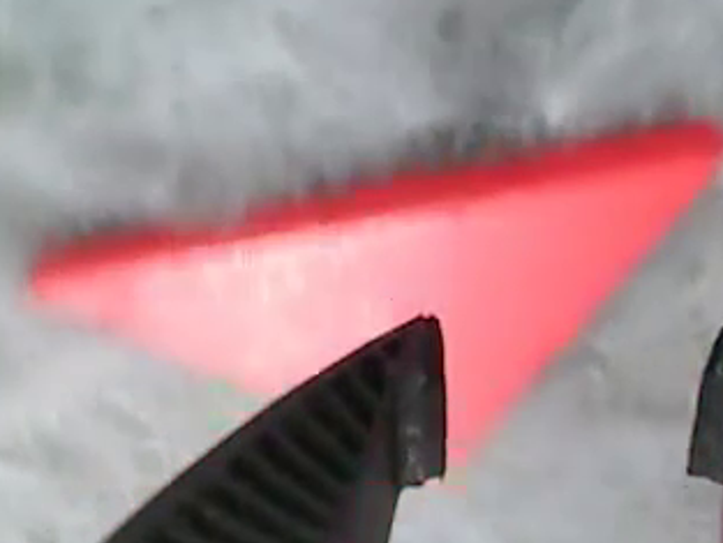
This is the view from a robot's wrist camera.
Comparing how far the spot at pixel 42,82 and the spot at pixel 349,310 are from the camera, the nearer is the spot at pixel 42,82.
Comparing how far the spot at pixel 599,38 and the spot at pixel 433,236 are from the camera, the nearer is the spot at pixel 599,38.
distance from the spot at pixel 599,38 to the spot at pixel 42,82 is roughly 70 millimeters
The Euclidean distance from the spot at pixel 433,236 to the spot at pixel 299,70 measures 30 millimeters.
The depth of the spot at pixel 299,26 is 127 millimeters.
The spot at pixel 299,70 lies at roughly 131 millimeters from the camera.
